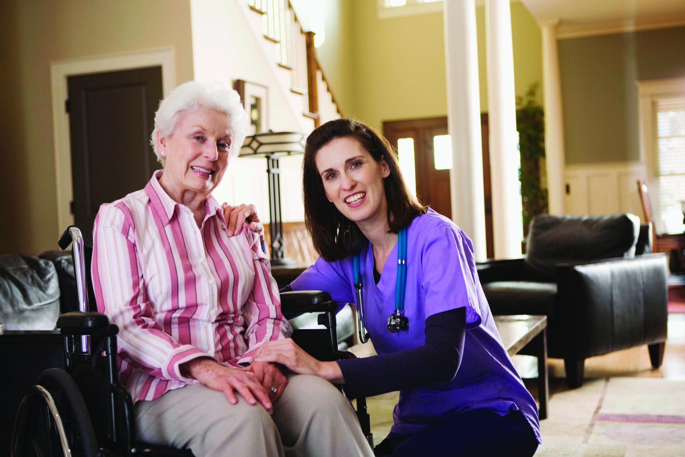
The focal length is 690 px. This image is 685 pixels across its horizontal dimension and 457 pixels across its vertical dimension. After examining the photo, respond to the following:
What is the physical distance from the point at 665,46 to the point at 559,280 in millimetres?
6077

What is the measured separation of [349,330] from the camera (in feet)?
12.5

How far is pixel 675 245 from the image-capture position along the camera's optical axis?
675 centimetres

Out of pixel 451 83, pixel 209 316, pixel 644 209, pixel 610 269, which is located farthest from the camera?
pixel 644 209

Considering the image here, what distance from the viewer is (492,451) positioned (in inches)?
58.6

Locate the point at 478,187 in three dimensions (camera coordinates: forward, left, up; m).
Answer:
(5.25, -1.03, 0.31)

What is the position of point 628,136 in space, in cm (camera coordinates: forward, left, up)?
(862, -356, 114)

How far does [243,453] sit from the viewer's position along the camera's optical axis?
3.97ft

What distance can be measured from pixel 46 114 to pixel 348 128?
4.63 metres

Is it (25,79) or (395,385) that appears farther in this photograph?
(25,79)

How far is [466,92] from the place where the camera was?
5.11m

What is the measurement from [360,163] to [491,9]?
4979mm

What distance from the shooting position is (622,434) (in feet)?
9.42

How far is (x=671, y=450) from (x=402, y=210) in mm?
1752

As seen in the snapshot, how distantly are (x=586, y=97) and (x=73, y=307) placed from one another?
741 centimetres

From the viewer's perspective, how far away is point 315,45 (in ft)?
25.7

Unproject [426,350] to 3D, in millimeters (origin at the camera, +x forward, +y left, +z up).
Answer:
(1363, -166, -241)

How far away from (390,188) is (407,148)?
7.96 meters

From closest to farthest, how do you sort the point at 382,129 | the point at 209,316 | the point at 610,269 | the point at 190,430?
the point at 190,430 < the point at 209,316 < the point at 610,269 < the point at 382,129

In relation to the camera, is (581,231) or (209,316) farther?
(581,231)

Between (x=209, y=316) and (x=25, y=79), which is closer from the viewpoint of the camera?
(x=209, y=316)

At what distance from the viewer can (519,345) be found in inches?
99.8

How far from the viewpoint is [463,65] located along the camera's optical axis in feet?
16.7
